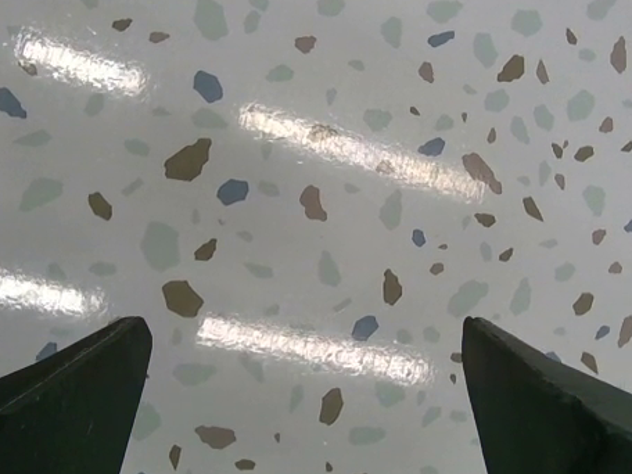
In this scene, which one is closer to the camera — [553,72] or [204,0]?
[204,0]

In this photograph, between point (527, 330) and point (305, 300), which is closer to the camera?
point (305, 300)

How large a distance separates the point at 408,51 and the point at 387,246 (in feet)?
0.336

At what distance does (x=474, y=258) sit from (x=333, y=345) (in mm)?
93

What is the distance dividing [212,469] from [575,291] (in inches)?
9.07

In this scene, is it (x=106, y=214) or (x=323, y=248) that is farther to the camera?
(x=323, y=248)

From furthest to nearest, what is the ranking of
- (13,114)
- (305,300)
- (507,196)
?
(507,196), (305,300), (13,114)

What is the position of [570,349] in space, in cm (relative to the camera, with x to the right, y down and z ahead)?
(15.5, 6.9, 32.2)

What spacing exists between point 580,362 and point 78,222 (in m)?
0.293

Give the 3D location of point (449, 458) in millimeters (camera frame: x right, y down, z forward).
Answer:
(77, 128, 308)

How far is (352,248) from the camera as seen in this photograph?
0.283 metres

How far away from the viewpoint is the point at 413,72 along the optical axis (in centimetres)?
28.3

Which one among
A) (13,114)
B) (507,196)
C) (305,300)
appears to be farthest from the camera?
(507,196)

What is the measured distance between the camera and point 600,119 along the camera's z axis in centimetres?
31.3

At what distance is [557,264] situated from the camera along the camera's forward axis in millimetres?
314

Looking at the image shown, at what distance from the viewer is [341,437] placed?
290 mm

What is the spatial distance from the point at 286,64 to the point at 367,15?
5.0 centimetres

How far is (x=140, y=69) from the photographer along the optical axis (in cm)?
25.1

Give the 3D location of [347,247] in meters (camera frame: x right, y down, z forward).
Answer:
(0.016, 0.005, 0.282)

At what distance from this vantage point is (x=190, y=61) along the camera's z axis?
25.6 cm

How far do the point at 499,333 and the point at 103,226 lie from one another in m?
0.193

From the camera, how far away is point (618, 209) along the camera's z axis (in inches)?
12.67

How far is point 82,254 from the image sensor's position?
0.826 ft
